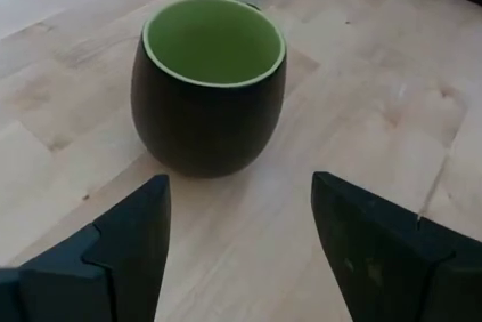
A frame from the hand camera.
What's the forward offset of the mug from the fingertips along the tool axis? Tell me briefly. That'd be 6.6 inches.
